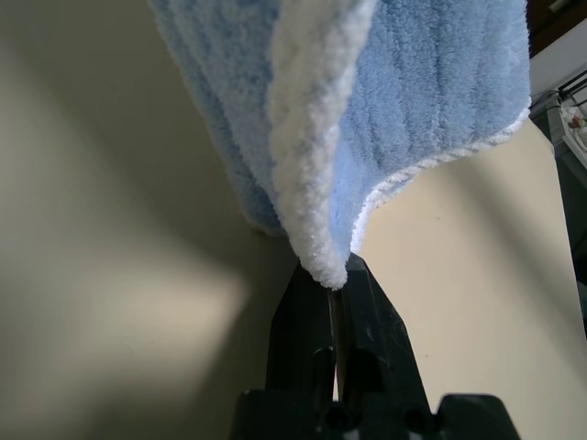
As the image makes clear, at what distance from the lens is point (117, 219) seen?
110mm

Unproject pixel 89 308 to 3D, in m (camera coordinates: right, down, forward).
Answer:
(-0.053, 0.022, 0.095)

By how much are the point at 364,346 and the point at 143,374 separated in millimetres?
59

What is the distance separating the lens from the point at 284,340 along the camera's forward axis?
80 mm

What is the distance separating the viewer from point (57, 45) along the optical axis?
12.4 cm

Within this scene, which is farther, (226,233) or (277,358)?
(226,233)

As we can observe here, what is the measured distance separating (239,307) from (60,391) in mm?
53

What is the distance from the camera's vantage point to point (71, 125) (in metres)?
0.114

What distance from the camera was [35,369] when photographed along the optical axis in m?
0.083

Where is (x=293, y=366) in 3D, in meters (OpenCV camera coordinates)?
(0.000, 0.029, 0.073)

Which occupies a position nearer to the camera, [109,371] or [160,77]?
[109,371]

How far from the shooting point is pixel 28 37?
0.119 metres

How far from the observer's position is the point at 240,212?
14.1 cm

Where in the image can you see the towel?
(315,183)

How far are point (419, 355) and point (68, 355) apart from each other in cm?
13.9

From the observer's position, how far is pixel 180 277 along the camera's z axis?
114 millimetres

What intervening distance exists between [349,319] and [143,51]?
0.135 metres

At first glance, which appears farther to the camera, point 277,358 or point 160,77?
point 160,77
